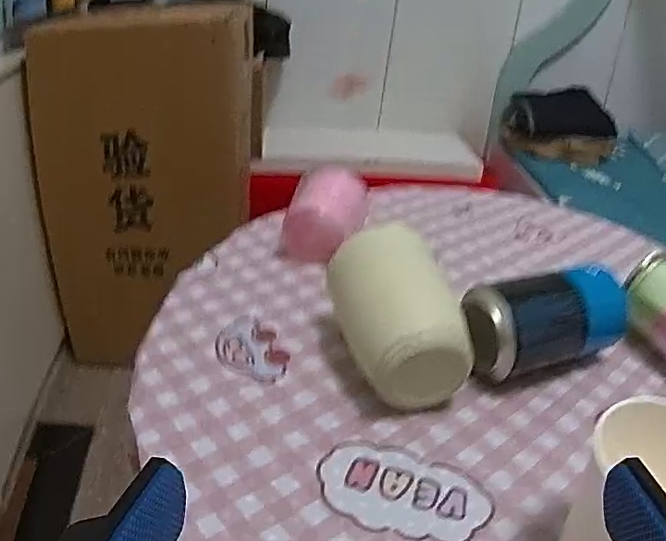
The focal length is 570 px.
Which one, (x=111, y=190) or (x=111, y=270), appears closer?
(x=111, y=190)

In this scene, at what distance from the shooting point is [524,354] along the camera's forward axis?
33.7cm

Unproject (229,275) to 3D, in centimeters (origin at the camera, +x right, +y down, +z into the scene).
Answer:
(-8.5, 0.3, 46.6)

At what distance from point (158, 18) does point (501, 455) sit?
0.969 meters

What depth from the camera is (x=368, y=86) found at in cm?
175.3

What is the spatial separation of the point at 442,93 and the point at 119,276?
116.1 cm

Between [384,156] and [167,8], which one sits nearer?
[167,8]

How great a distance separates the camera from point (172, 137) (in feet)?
3.526

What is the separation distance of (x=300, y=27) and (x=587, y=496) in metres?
1.671

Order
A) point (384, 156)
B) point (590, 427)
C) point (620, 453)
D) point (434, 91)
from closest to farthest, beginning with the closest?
1. point (620, 453)
2. point (590, 427)
3. point (384, 156)
4. point (434, 91)

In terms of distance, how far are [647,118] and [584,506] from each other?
201.7cm

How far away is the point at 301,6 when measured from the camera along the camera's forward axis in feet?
5.263

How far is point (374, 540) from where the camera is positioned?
263 mm

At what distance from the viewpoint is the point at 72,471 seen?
1082mm

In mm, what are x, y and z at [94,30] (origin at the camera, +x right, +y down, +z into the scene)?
(-457, -454, 939)

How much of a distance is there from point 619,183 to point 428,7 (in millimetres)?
794

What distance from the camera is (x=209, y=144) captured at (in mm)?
1095

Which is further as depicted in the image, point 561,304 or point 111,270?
point 111,270

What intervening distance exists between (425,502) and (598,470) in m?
0.107

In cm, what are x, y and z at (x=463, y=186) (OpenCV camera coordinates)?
(36.4, -24.0, 156.0)

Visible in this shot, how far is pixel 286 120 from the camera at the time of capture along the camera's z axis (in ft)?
5.877

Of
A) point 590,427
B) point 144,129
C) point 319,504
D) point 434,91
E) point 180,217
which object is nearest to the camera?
point 319,504

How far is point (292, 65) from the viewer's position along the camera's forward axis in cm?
170.1
